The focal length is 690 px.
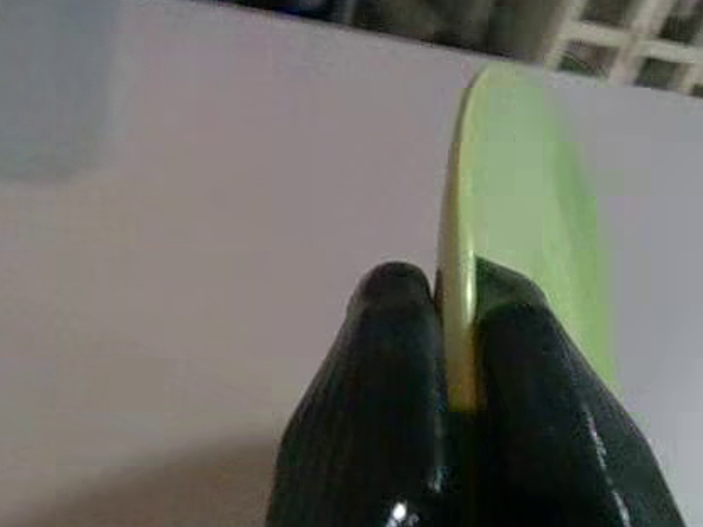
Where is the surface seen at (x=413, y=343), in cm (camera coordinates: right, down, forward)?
(0.6, 0.8, 7.0)

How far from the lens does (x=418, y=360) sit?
0.223 ft

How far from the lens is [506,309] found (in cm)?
7.4

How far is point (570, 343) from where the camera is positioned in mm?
73

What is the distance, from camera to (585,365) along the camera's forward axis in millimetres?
71

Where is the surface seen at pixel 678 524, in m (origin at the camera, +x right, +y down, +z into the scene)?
(0.030, 0.024, 0.063)

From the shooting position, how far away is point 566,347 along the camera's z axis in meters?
0.071

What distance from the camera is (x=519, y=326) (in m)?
0.072

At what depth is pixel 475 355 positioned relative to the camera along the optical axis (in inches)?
2.88

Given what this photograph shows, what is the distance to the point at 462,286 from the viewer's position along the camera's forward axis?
0.259 feet

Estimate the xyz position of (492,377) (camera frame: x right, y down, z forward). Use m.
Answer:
(0.014, 0.011, 0.068)

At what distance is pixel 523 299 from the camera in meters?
0.077
